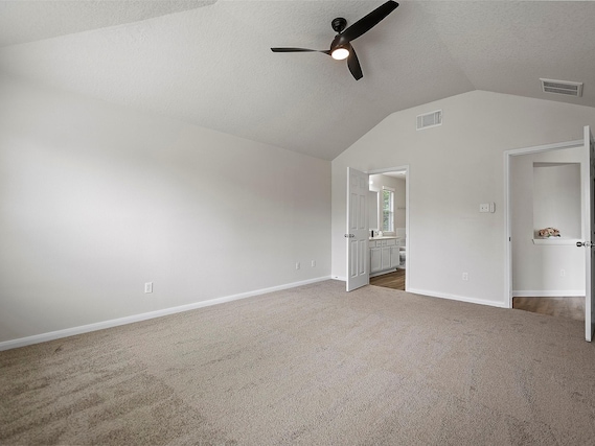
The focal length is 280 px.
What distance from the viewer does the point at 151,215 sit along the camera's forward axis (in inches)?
137

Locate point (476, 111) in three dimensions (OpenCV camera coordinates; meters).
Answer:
(2.62, -1.64, 4.00)

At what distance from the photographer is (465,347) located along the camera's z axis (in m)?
2.57

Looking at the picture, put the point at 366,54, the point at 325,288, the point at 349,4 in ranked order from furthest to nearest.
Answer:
1. the point at 325,288
2. the point at 366,54
3. the point at 349,4

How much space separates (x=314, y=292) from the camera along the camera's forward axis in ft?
15.3

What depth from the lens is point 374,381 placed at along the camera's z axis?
2.04m

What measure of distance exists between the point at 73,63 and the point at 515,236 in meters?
6.25

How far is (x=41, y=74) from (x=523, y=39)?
4356 mm

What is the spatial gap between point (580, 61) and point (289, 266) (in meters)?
4.36

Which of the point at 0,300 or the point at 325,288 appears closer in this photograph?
the point at 0,300

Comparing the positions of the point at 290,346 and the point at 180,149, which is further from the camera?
the point at 180,149

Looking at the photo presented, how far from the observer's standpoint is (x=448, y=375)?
2095 millimetres

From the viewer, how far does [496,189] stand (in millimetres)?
3847

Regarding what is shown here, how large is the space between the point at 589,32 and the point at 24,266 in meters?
5.12

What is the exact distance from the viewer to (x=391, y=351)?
2.52m

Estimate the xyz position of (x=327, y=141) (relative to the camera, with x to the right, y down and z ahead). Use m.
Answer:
(0.57, -1.50, 5.13)

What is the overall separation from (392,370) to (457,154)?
3433 mm

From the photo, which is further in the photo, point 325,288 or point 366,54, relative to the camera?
point 325,288

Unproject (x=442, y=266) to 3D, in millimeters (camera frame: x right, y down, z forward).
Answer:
(2291, 690, 4316)

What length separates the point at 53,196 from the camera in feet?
9.33

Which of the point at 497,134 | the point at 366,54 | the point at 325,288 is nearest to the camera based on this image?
the point at 366,54

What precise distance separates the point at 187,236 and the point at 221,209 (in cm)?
62

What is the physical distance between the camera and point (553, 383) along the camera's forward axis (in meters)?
1.94
